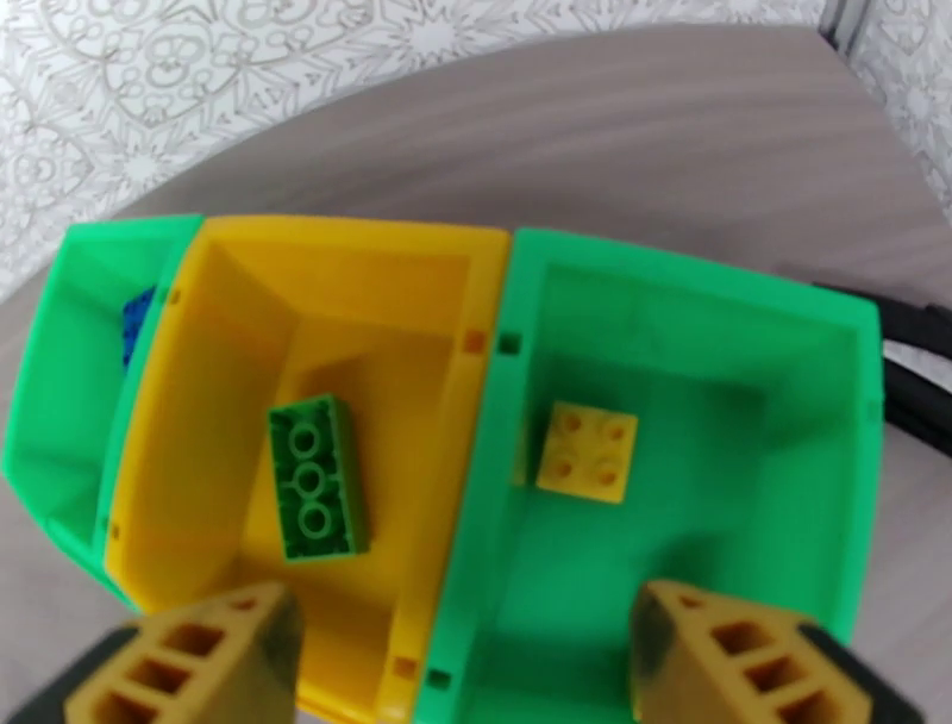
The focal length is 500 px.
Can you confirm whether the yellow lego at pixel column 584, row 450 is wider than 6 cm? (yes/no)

no

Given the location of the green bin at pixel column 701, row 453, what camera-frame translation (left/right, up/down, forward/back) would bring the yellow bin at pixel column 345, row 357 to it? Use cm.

14.9 cm to the right; 3.9 cm down; 3.8 cm back

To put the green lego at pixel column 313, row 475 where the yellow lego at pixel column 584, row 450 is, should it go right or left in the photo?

right

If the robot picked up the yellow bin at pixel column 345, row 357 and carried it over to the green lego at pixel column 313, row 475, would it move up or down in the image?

down

